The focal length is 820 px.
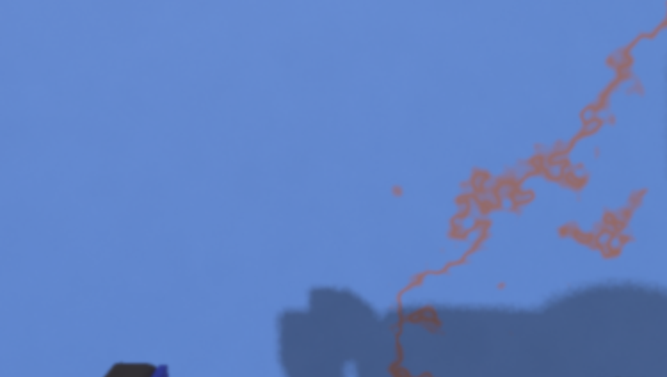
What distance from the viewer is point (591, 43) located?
221mm

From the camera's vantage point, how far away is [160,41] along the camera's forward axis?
23.3cm

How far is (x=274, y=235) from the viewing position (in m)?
0.25

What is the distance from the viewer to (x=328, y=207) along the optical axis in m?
0.24
